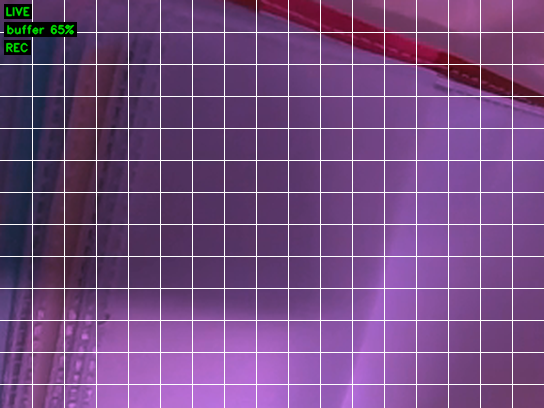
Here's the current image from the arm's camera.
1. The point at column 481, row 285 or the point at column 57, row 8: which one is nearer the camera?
the point at column 57, row 8
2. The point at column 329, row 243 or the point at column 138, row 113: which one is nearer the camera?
the point at column 138, row 113
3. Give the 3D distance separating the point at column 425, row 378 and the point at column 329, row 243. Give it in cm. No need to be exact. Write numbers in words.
four centimetres
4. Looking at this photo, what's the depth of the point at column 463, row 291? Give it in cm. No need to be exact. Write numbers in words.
thirteen centimetres
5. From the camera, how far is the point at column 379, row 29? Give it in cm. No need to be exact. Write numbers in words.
twelve centimetres
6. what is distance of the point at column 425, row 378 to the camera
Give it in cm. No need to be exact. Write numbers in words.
thirteen centimetres
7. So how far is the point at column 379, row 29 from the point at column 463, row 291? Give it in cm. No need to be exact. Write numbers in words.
five centimetres
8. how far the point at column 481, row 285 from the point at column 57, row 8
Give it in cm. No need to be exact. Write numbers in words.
nine centimetres
